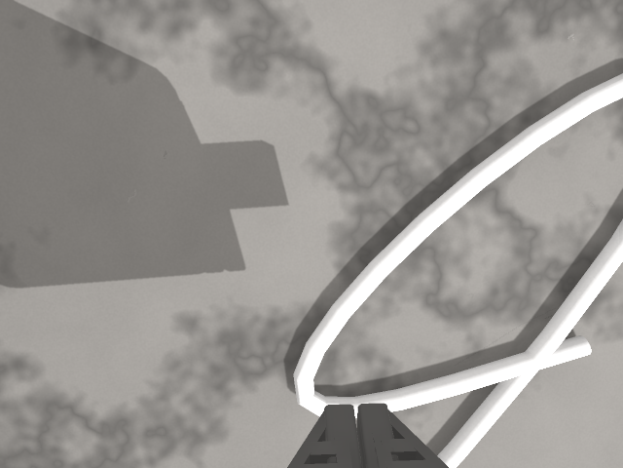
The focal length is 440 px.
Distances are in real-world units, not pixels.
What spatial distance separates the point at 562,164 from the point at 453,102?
41 millimetres

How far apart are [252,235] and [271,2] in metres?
0.07

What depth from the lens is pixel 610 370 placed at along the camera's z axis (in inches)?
6.09

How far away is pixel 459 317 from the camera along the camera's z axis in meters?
0.15

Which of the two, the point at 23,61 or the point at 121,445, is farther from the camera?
the point at 121,445

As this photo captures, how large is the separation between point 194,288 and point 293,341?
1.43 inches

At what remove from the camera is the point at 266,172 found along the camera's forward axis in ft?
0.44

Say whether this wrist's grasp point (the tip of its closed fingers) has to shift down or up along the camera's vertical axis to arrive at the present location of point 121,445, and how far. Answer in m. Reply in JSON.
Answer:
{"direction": "down", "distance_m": 0.027}

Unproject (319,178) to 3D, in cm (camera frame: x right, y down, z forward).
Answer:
(0.3, -1.7, 13.6)

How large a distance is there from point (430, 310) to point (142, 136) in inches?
4.16

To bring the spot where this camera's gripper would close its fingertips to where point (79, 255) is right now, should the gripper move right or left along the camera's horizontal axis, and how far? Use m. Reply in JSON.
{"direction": "left", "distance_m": 0.080}

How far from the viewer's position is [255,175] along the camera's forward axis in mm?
134

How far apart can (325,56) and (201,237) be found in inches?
2.60

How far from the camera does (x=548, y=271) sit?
0.15 meters

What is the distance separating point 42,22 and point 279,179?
0.08m

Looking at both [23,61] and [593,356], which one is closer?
[23,61]

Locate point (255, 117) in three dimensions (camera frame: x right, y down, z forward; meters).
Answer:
(-0.017, -0.035, 0.131)

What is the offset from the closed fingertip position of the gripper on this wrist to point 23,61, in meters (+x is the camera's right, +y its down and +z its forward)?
(-0.090, -0.091, 0.028)

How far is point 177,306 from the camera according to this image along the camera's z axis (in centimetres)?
13.9

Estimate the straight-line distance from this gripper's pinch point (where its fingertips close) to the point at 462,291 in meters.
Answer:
0.07

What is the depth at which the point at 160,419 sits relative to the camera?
0.14 metres

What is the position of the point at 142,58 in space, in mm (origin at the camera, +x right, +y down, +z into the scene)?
(-48, -50, 126)

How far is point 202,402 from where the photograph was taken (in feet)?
0.48

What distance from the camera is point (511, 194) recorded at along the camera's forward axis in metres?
0.14
